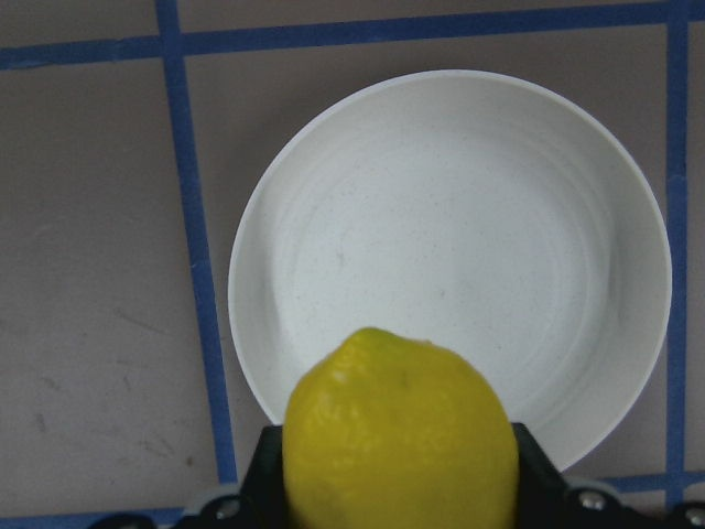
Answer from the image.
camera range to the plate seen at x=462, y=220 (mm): 246
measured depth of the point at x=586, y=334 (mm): 254
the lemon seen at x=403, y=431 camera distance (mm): 120
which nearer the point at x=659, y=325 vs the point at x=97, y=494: point at x=659, y=325
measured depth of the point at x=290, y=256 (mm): 244
